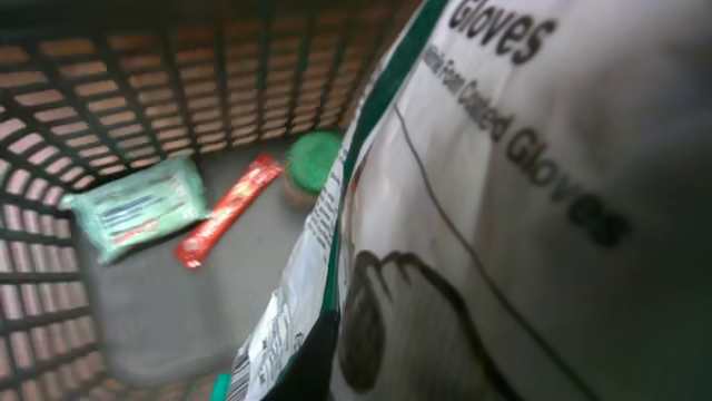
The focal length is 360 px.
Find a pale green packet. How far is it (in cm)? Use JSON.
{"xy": [140, 206], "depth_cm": 37.1}
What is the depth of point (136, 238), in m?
0.37
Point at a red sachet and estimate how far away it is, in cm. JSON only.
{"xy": [227, 209], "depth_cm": 41.7}
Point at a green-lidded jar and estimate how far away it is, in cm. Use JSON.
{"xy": [312, 162], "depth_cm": 38.1}
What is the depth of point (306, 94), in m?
0.37
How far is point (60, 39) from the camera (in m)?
0.21
